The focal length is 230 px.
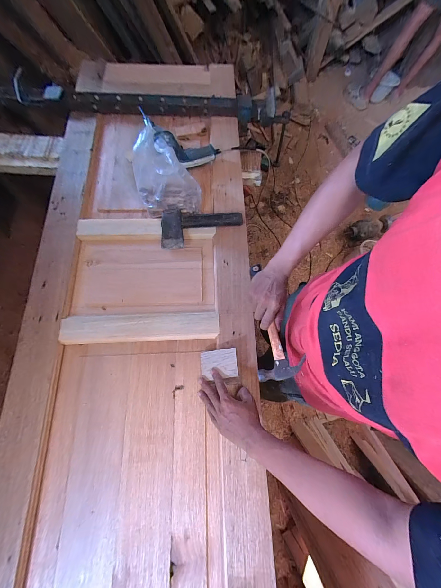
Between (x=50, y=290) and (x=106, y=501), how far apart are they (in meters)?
0.54

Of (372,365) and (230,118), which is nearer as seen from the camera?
(372,365)

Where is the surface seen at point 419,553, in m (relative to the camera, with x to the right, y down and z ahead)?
(0.185, 0.242, 0.197)

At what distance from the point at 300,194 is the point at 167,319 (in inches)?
72.40

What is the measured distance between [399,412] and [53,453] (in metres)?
0.69

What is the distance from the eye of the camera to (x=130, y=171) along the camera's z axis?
31.08 inches

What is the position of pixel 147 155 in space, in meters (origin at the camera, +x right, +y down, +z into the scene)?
(-0.195, -0.368, 0.624)

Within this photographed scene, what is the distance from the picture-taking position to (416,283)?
0.630ft

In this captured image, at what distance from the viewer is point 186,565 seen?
17.92 inches

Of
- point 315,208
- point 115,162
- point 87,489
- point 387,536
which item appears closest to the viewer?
point 387,536

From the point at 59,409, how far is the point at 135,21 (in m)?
2.16

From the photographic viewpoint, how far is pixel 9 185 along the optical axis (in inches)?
46.09

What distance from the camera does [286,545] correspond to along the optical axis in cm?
107.0

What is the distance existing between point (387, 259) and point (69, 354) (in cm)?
70.3

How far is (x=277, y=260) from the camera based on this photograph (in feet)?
1.62

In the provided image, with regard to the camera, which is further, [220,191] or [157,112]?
[157,112]

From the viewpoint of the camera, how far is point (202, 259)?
2.255 feet

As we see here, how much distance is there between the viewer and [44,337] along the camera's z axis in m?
0.60

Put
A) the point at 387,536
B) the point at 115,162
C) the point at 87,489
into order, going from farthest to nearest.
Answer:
the point at 115,162, the point at 87,489, the point at 387,536

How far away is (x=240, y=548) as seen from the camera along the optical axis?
0.46m

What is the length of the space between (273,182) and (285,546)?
2.40 meters

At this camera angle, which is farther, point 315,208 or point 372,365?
point 315,208

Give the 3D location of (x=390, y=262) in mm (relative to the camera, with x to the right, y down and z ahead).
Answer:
(169, -30, 222)
